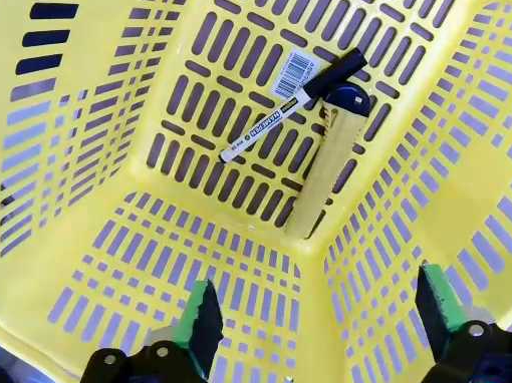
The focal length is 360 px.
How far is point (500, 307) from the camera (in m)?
0.141
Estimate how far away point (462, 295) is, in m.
0.166
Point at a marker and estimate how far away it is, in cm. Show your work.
Position in the image: (337, 73)
Endpoints: (221, 160), (361, 55)
Apparent size = √((361 - 221)² + (160 - 55)²) = 175 px
Physical size ≈ 13.6 cm
Depth = focal length · physical size / apparent size = 360 · 13.6 / 175 = 28.0 cm
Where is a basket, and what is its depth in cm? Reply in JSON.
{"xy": [134, 46], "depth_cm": 19.9}
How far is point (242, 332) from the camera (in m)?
0.236
